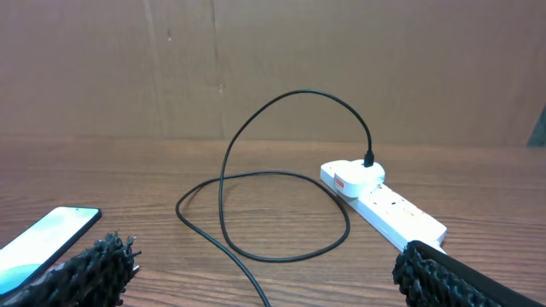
Explaining to a person looking back at the camera: is the phone on their left or right relative to the white plug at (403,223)? right
From the camera's view, which of left or right makes the statement 'the phone lies to the ___ of the white plug' untrue? right
